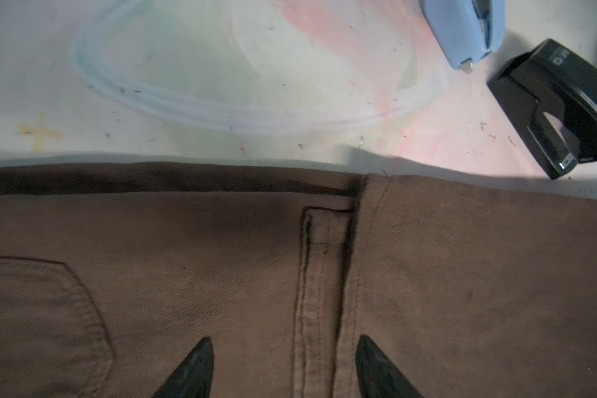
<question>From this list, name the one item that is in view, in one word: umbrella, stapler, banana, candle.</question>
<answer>Stapler</answer>
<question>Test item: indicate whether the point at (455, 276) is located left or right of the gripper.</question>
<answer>right</answer>
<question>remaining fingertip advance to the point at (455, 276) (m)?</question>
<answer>0.067 metres</answer>
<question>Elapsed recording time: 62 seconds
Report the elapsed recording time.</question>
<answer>62 seconds</answer>
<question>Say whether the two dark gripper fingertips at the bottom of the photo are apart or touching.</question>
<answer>Apart</answer>
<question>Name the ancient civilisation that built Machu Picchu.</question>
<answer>The Inca</answer>
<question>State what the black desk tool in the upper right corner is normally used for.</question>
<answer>Fastening sheets of paper together</answer>
